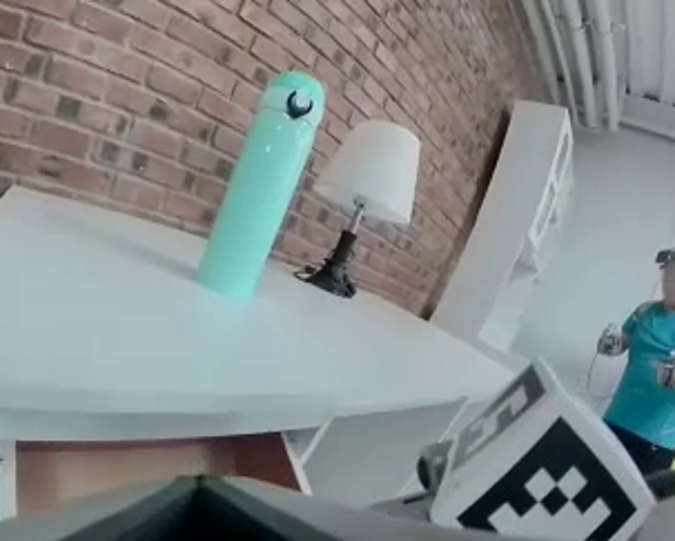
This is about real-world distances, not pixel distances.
What's the straight distance from the point at 52,457 over to the point at 497,308?

180.4 cm

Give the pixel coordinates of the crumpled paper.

I can't answer that: there isn't a crumpled paper in the photo.

Give the pixel coordinates of the drawer.

125,470

Need depth of the point at 21,41 from the camera.

35.3 cm

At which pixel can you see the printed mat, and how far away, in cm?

I can't answer that: there isn't a printed mat in the photo.

